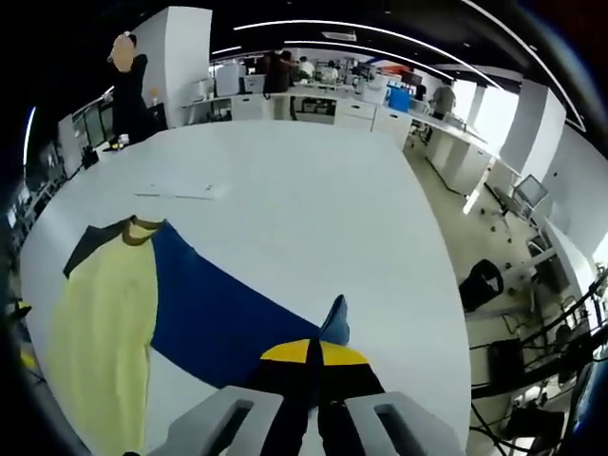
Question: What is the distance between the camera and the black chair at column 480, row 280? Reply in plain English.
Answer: That's 91.6 cm.

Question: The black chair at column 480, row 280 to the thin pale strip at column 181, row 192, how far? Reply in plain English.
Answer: That's roughly 149.1 cm.

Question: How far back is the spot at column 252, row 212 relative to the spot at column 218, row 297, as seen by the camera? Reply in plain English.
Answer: Roughly 11.8 cm.

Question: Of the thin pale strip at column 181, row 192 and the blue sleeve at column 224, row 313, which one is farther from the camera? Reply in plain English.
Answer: The thin pale strip, I'd say.

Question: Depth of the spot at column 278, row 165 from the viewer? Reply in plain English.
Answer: The camera is 44.1 cm from the spot at column 278, row 165.

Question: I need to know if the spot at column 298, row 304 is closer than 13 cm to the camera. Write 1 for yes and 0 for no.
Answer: 0

